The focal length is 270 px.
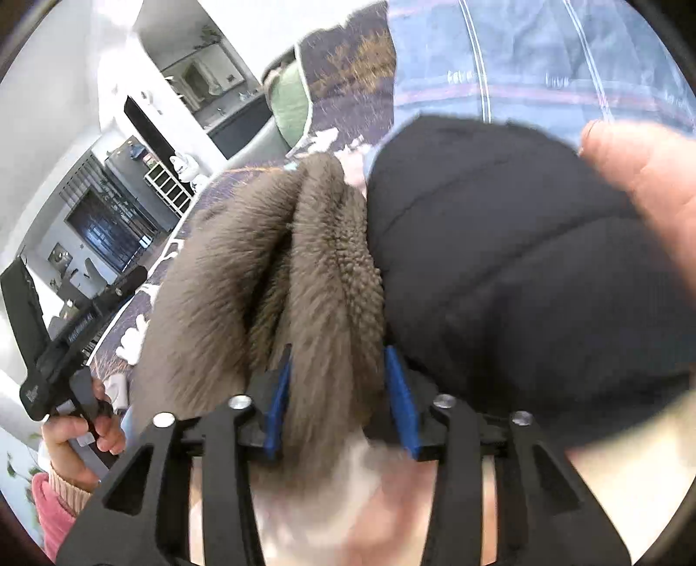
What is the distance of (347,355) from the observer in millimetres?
104

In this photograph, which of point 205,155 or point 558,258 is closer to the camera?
point 558,258

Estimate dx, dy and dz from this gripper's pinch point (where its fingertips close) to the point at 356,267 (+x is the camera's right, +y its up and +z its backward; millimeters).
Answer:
(5, 45, -2)

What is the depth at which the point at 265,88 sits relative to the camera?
972mm

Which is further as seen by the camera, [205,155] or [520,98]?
[205,155]

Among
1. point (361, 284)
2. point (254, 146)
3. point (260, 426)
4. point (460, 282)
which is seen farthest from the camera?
point (254, 146)

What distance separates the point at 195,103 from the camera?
2.378 meters

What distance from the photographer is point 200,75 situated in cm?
227.5

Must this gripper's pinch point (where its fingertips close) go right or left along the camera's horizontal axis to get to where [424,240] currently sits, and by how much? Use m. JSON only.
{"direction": "right", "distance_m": 0.039}

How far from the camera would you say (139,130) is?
2.293 meters

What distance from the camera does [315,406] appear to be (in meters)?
0.089

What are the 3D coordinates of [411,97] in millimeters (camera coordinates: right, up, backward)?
(184, 506, -580)

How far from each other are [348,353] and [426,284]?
0.151 feet

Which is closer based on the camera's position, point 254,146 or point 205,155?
point 254,146

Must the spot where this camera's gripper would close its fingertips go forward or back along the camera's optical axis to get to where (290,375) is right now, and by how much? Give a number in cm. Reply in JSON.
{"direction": "back", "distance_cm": 3.4}

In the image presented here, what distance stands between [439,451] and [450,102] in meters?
0.720

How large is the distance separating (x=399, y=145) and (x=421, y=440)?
0.753ft

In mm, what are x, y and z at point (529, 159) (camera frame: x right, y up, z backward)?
(119, 80, -127)

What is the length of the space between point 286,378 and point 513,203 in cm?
12.6

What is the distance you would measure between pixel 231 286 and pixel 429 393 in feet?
0.363

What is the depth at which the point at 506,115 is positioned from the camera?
44.0 centimetres

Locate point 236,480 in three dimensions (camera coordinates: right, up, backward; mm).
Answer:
(-24, -45, -45)

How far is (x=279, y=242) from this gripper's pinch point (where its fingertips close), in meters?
0.085

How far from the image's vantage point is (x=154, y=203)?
315.9cm

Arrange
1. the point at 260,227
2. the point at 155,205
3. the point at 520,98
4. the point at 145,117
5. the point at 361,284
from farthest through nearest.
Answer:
1. the point at 155,205
2. the point at 145,117
3. the point at 520,98
4. the point at 260,227
5. the point at 361,284

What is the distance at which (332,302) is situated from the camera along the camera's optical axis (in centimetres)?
11.4

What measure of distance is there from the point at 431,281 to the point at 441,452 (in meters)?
0.073
